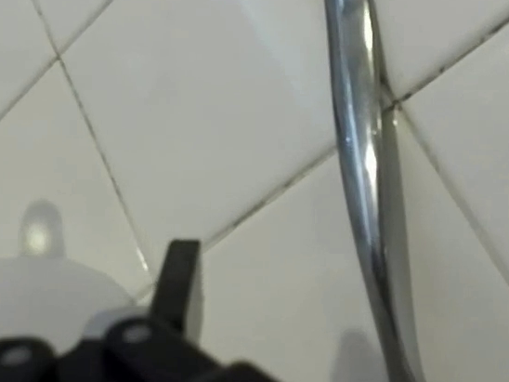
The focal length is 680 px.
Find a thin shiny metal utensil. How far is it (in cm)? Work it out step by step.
Pixel: (369, 157)
Edges: (342, 179), (398, 170)
Size in pixels = sqrt((398 - 342)**2 + (179 - 170)**2) = 57 px
True size ~ 1.8 cm
Depth = focal length * true size / size in pixels = 680 * 1.8 / 57 = 21.5 cm
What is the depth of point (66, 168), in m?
0.285
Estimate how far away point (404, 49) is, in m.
0.206
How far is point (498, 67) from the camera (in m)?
0.190
